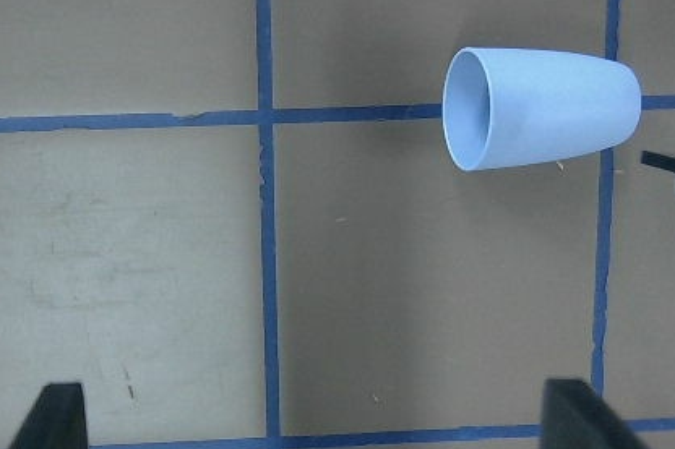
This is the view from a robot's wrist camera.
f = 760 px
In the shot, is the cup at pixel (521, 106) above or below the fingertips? above
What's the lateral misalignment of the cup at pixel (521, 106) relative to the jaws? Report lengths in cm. right: 14
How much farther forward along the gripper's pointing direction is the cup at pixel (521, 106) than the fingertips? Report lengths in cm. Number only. 31
